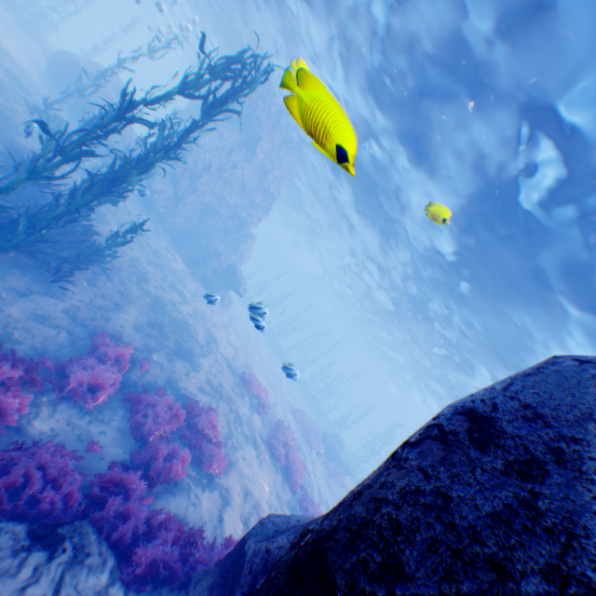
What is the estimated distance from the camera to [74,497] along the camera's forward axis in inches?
185

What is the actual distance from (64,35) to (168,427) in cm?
7404

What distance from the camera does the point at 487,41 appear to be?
8.03m

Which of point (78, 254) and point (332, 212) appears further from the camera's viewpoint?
point (332, 212)

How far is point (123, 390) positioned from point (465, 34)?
1392 cm

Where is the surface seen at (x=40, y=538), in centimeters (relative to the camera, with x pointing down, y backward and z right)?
(319, -395, -341)

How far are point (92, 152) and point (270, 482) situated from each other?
11923 millimetres

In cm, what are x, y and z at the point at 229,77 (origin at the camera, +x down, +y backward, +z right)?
(-605, -819, -188)

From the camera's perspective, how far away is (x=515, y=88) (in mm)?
8125

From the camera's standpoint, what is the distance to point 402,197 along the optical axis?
15.9 meters

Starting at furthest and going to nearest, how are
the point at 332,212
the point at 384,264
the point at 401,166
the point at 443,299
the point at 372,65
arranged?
1. the point at 332,212
2. the point at 384,264
3. the point at 443,299
4. the point at 401,166
5. the point at 372,65

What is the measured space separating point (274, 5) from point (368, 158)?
9.19 meters

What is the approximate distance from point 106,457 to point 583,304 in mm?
14927

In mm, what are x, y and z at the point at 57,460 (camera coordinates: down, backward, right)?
(2761, -5062, -4090)

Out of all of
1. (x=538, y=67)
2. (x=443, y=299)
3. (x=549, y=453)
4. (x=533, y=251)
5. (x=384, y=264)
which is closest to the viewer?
(x=549, y=453)

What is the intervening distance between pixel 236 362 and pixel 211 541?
1241 centimetres

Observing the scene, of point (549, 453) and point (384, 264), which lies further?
point (384, 264)

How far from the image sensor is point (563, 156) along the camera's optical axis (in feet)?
26.6

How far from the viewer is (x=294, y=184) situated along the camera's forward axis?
3200 cm

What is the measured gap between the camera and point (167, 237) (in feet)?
73.3

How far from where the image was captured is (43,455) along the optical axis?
16.3ft

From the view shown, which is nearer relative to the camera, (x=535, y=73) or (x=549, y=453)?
(x=549, y=453)

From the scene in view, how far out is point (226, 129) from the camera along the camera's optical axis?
21734 millimetres
